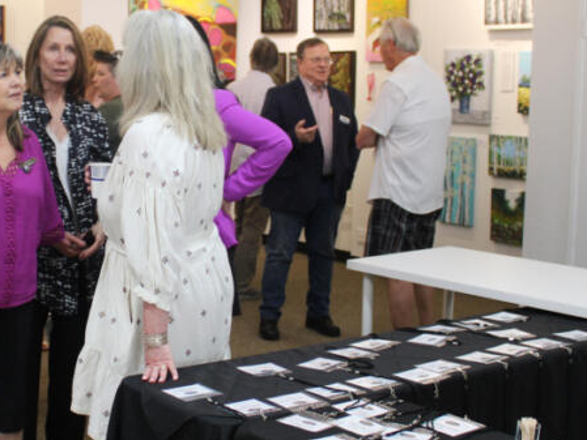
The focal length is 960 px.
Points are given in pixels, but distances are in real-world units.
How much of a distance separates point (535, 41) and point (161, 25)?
3201 millimetres

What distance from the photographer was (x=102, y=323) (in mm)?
2483

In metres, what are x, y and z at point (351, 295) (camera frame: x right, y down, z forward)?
(0.41, 0.54, 6.88)

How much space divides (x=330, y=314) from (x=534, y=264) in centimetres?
254

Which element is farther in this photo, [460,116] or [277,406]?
[460,116]

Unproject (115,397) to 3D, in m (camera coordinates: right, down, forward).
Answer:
(-0.42, 0.42, 2.24)

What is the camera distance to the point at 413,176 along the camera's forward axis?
4.86 meters

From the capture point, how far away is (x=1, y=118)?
9.46 ft

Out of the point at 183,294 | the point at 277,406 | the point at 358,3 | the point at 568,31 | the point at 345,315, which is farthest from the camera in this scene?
the point at 358,3

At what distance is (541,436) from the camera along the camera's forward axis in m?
2.64

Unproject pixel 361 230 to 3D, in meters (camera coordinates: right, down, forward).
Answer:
(0.57, 0.09, 8.12)

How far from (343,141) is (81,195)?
240 centimetres

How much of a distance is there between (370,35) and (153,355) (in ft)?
19.4

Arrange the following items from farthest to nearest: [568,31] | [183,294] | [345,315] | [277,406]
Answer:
[345,315] > [568,31] > [183,294] > [277,406]

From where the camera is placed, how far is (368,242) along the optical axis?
5044 millimetres

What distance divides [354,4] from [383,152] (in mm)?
3340

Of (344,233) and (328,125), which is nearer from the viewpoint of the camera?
(328,125)

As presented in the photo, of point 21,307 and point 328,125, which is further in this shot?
point 328,125

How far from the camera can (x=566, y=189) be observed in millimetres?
5023

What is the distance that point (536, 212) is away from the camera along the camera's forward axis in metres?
5.17

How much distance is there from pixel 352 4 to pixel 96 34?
13.0ft

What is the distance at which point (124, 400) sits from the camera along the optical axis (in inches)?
87.1

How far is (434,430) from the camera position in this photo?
193cm
